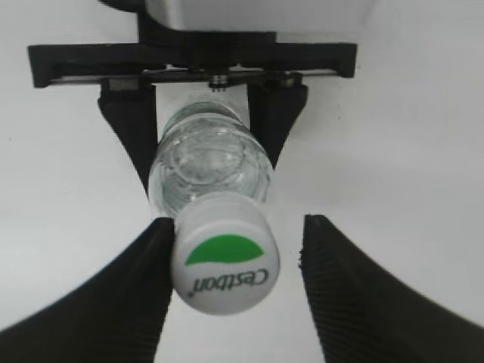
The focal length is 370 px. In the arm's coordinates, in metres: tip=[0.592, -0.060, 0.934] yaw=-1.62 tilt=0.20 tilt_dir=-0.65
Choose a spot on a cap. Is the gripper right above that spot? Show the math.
Cap: pixel (223, 252)
Going straight down, the gripper lands at: (240, 245)
Gap right in the image ≈ -0.006 m
Gap up in the image ≈ 0.004 m
Image right, in the arm's axes = (cos(yaw), sin(yaw)) = (cos(-1.62), sin(-1.62)) = (-0.049, -0.999)
Image up, in the arm's axes = (-sin(yaw), cos(yaw)) = (0.999, -0.049)
Move = gap right × image right + gap up × image up = -0.006 × (-0.049, -0.999) + 0.004 × (0.999, -0.049) = (0.004, 0.006) m
Goal = tip + move = (0.592, -0.060) + (0.004, 0.006) = (0.596, -0.054) m
Distance to move = √(0.004² + 0.006²) = 0.007 m
Lined up (within 0.02 m)? 0.007 < 0.02, so yes
